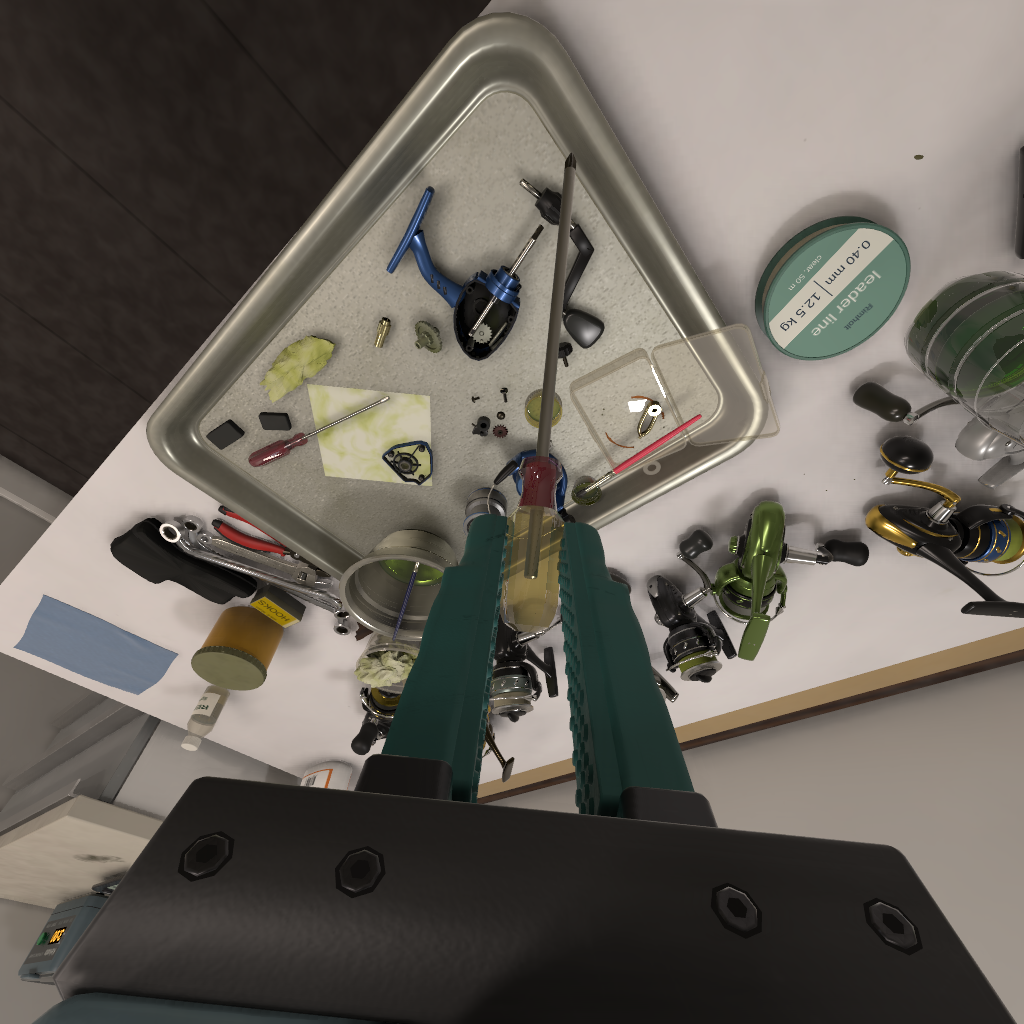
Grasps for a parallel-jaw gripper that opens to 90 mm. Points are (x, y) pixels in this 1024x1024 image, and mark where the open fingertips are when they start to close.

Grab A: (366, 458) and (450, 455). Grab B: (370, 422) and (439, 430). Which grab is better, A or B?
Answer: A

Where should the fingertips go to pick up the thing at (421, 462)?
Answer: [[370, 448], [446, 474]]

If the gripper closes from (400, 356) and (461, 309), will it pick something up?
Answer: No

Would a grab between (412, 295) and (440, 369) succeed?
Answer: Yes

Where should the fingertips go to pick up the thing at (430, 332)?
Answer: [[419, 300], [438, 364]]

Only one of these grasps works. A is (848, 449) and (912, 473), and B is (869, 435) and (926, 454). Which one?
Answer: B

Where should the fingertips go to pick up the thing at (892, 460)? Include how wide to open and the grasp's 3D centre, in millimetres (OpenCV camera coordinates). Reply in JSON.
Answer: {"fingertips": [[855, 452], [935, 449]], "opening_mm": 62, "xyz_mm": [318, -51, 424]}

